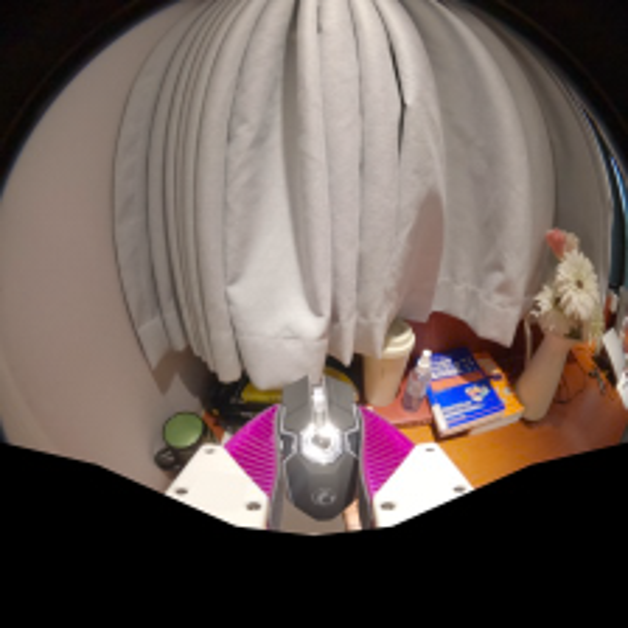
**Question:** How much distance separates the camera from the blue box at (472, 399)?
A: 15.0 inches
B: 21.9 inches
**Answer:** A

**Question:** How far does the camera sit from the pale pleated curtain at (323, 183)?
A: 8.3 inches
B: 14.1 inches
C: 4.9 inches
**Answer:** A

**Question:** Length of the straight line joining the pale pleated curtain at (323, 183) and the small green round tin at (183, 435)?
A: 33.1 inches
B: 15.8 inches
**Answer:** B

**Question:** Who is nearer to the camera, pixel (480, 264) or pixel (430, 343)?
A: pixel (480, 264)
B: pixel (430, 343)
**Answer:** A

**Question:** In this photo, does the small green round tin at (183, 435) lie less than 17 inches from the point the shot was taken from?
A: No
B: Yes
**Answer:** B

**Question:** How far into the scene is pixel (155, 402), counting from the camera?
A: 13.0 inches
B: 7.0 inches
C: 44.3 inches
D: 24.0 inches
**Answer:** A

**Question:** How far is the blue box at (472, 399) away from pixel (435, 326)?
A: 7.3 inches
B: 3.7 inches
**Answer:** A

